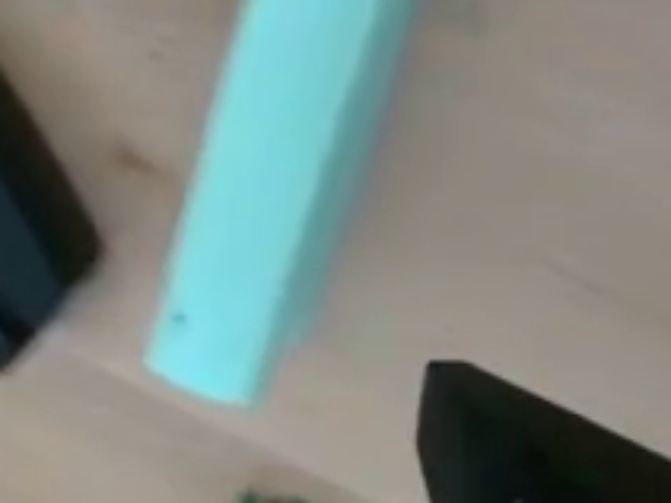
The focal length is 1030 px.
(1) Where along the depth axis is the point at [306, 351], counting from the camera (mm)?
Solution: 304mm.
(2) please estimate depth for the point at [252, 138]
(in mm)
Solution: 227mm.
(3) how far apart the point at [176, 319] and the point at [306, 351]
(in mm)
Solution: 68mm.
